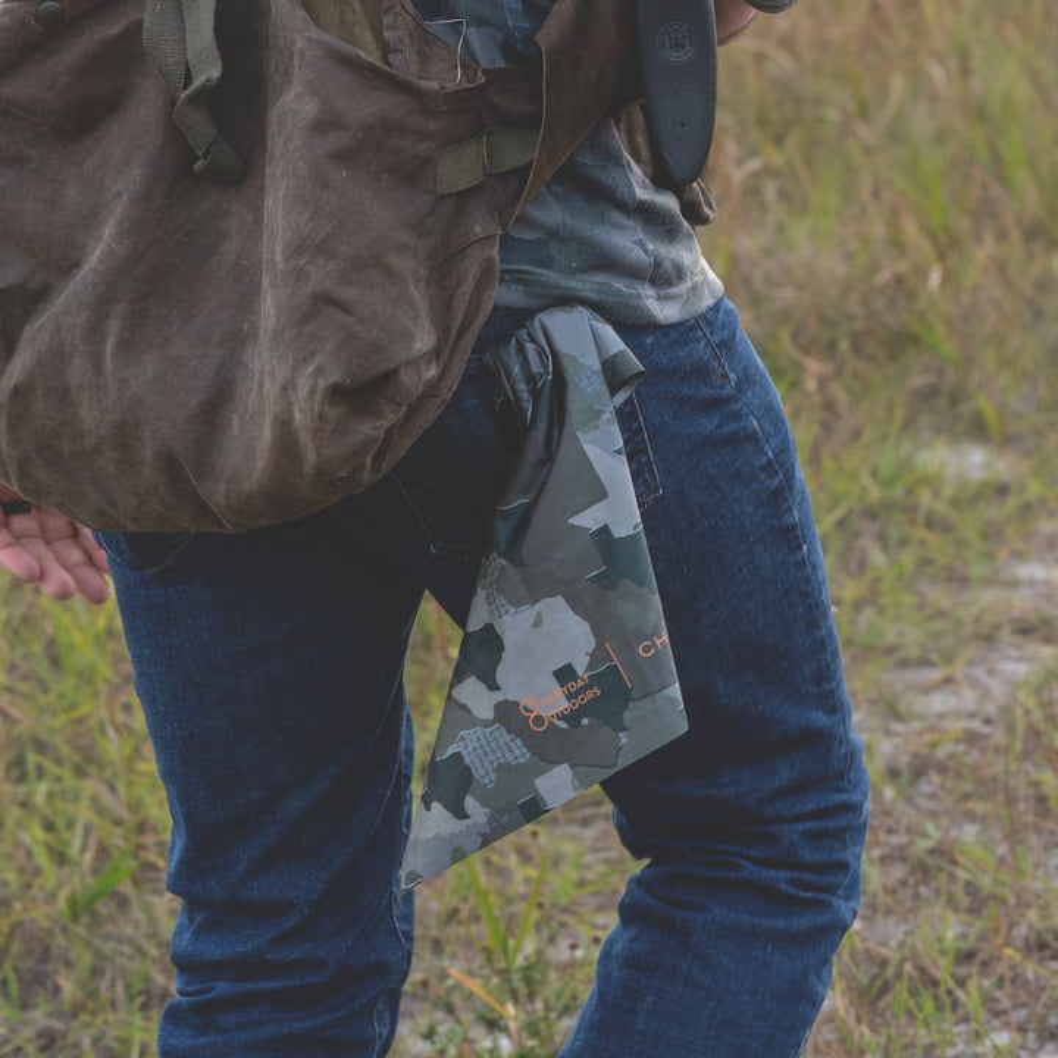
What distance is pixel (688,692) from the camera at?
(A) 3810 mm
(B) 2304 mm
B
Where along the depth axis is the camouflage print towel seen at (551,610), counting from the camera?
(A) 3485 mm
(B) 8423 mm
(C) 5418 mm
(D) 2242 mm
D
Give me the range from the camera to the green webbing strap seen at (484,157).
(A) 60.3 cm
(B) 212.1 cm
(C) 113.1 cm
B
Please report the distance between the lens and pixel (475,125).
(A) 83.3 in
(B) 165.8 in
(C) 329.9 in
A
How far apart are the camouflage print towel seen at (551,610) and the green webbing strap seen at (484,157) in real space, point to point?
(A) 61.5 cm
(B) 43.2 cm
B
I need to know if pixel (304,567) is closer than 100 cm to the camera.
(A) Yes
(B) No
B
